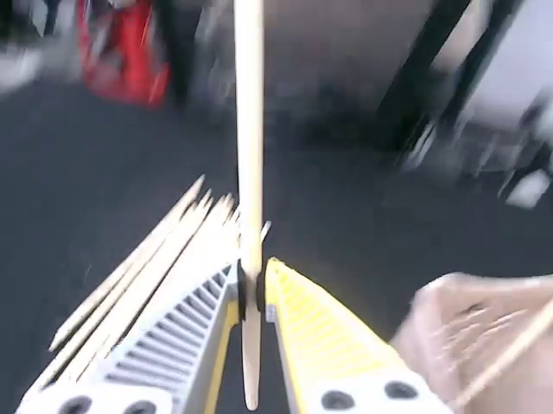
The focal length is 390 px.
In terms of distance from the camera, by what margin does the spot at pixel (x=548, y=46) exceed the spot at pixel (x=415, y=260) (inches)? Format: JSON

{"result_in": 31.8}

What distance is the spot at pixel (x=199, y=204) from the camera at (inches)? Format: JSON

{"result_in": 16.0}

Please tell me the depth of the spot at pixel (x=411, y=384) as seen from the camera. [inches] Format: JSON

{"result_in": 2.9}

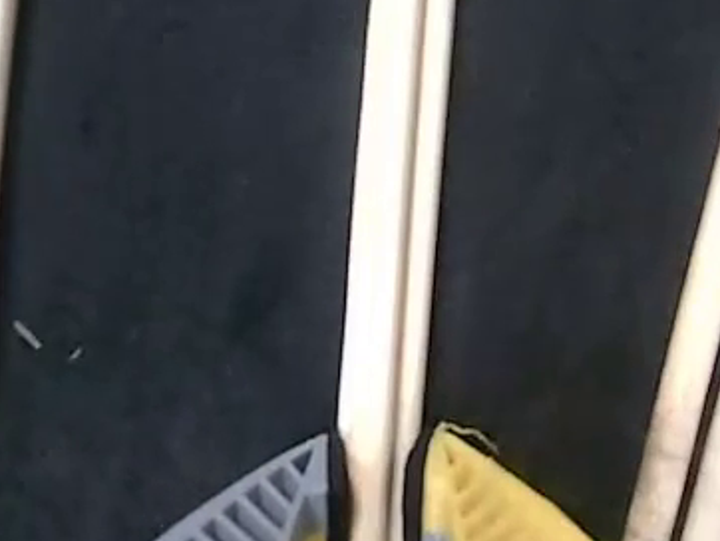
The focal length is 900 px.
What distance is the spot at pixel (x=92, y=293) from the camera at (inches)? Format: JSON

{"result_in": 6.2}

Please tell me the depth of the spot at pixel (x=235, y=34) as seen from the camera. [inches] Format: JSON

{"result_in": 5.8}

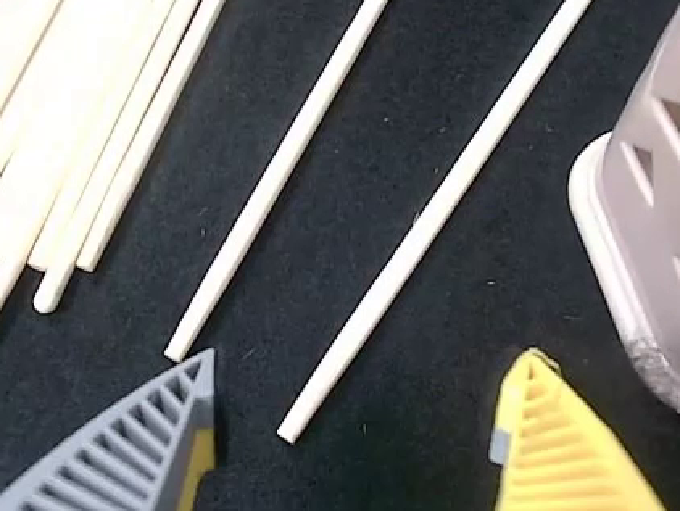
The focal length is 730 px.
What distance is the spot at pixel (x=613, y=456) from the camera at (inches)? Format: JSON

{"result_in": 4.3}

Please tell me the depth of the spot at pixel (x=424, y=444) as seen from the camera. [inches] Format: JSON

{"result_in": 6.3}

